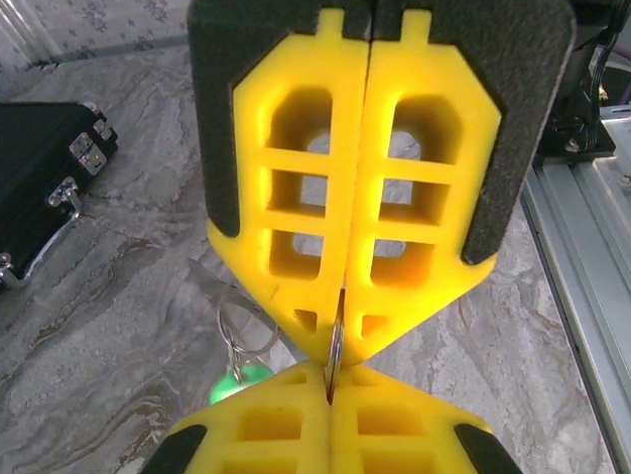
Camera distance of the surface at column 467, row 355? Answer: About 265 millimetres from the camera.
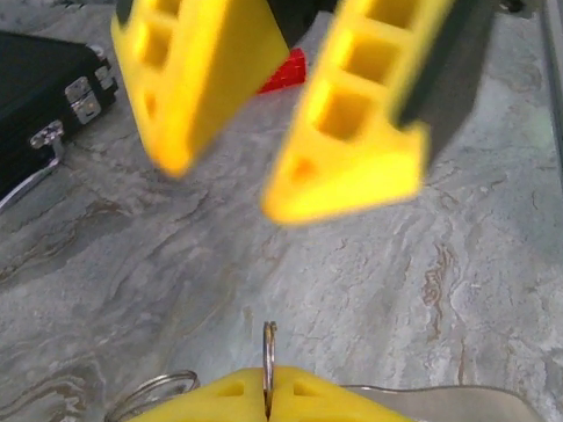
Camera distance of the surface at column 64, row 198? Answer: About 396 millimetres from the camera.
